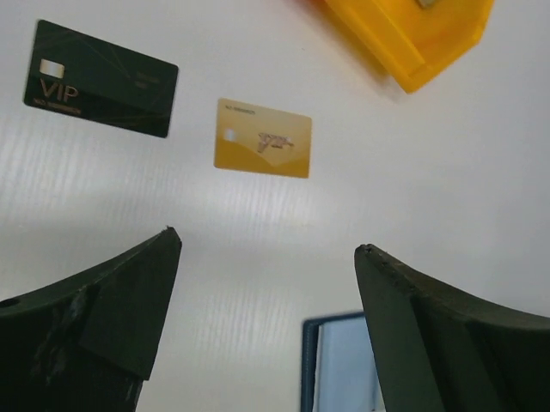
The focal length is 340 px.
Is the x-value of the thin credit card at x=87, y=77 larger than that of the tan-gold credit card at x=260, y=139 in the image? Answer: no
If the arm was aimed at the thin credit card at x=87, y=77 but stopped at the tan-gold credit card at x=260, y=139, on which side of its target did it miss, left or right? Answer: right
